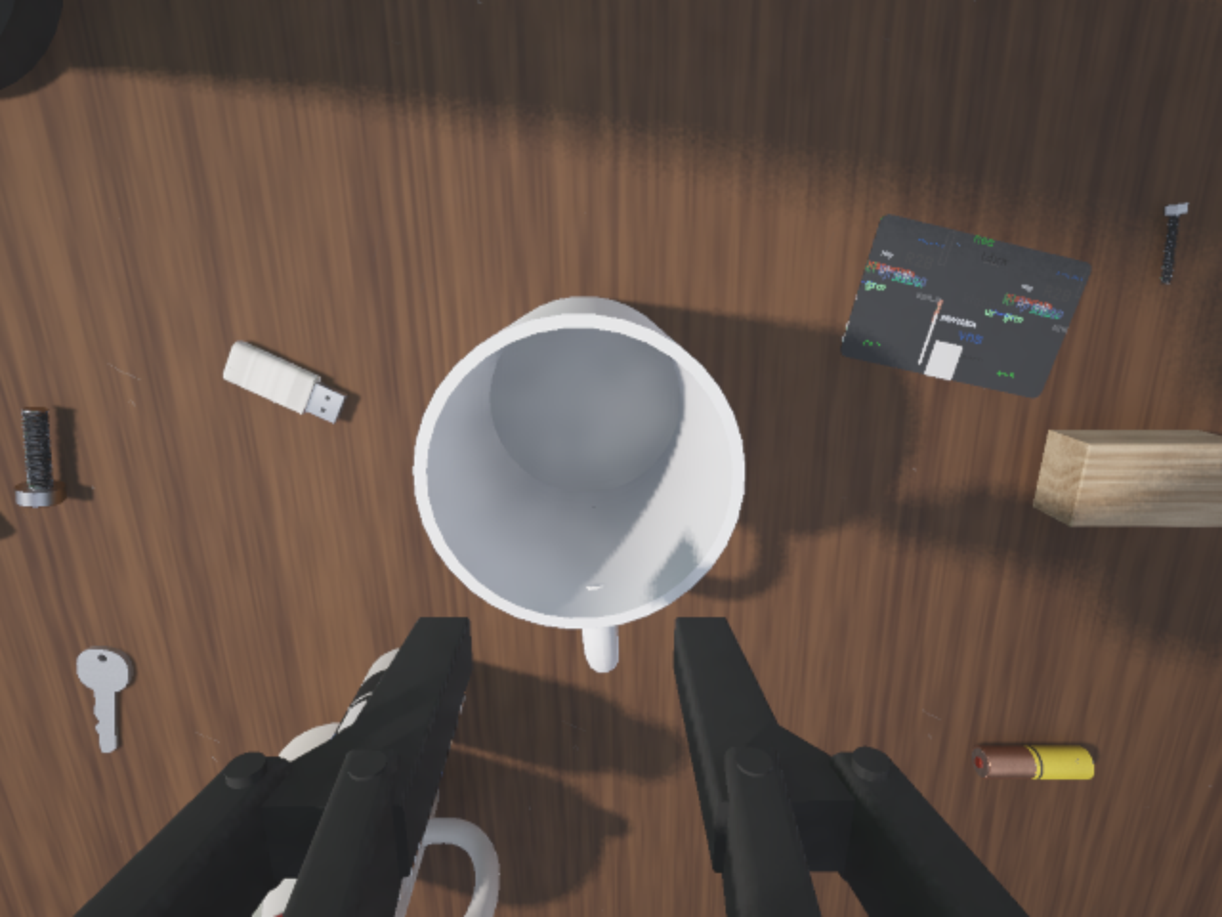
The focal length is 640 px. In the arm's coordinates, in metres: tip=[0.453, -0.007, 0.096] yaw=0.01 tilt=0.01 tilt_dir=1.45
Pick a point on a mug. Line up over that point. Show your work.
Mug: at (579, 470)
Spot straight below the gripper: (584, 446)
Offset right in the picture ≈ -0.002 m
Offset up in the picture ≈ -0.010 m
Picture right, in the arm's axes = (cos(yaw), sin(yaw)) = (cos(0.01), sin(0.01)) = (1.000, 0.010)
Picture up, in the arm's axes = (-sin(yaw), cos(yaw)) = (-0.010, 1.000)
Move = offset right × picture right + offset up × picture up = -0.002 × (1.000, 0.010) + (-0.010) × (-0.010, 1.000) = (-0.002, -0.010) m
New position = tip + move = (0.453, -0.007) + (-0.002, -0.010) = (0.451, -0.017) m
Length of the move = √((-0.002)² + (-0.010)²) = 0.010 m
Already lined up (within 0.02 m)? 0.010 < 0.02, so yes
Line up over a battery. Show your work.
Battery: at (1032, 763)
Spot straight below the gripper: (584, 446)
Offset right in the picture ≈ 0.207 m
Offset up in the picture ≈ -0.150 m
Picture right, in the arm's axes = (cos(yaw), sin(yaw)) = (cos(0.01), sin(0.01)) = (1.000, 0.010)
Picture up, in the arm's axes = (-sin(yaw), cos(yaw)) = (-0.010, 1.000)
Move = offset right × picture right + offset up × picture up = 0.207 × (1.000, 0.010) + (-0.150) × (-0.010, 1.000) = (0.208, -0.148) m
New position = tip + move = (0.453, -0.007) + (0.208, -0.148) = (0.661, -0.155) m
Length of the move = √(0.208² + (-0.148)²) = 0.255 m
Already lined up (within 0.02 m)? 0.255 ≥ 0.02, so no
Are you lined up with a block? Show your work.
Block: at (1131, 478)
Spot straight below the gripper: (584, 446)
Offset right in the picture ≈ 0.211 m
Offset up in the picture ≈ -0.007 m
Picture right, in the arm's axes = (cos(yaw), sin(yaw)) = (cos(0.01), sin(0.01)) = (1.000, 0.010)
Picture up, in the arm's axes = (-sin(yaw), cos(yaw)) = (-0.010, 1.000)
Move = offset right × picture right + offset up × picture up = 0.211 × (1.000, 0.010) + (-0.007) × (-0.010, 1.000) = (0.211, -0.005) m
New position = tip + move = (0.453, -0.007) + (0.211, -0.005) = (0.664, -0.012) m
Length of the move = √(0.211² + (-0.005)²) = 0.211 m
Lined up (within 0.02 m)? 0.211 ≥ 0.02, so no
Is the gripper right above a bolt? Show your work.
Bolt: at (39, 463)
Spot straight below the gripper: (584, 446)
Offset right in the picture ≈ -0.210 m
Offset up in the picture ≈ -0.005 m
Picture right, in the arm's axes = (cos(yaw), sin(yaw)) = (cos(0.01), sin(0.01)) = (1.000, 0.010)
Picture up, in the arm's axes = (-sin(yaw), cos(yaw)) = (-0.010, 1.000)
Move = offset right × picture right + offset up × picture up = -0.210 × (1.000, 0.010) + (-0.005) × (-0.010, 1.000) = (-0.210, -0.007) m
New position = tip + move = (0.453, -0.007) + (-0.210, -0.007) = (0.243, -0.014) m
Length of the move = √((-0.210)² + (-0.007)²) = 0.210 m
Lined up (within 0.02 m)? 0.210 ≥ 0.02, so no
